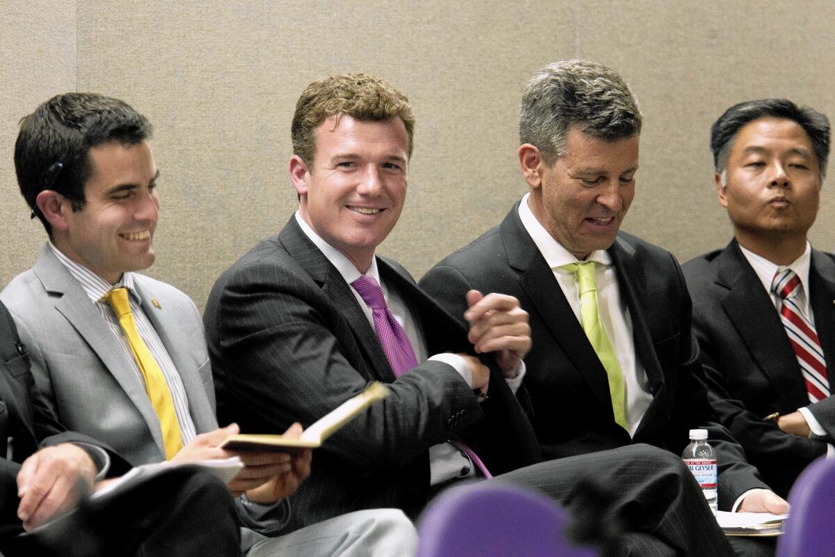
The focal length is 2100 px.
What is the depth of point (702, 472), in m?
6.168
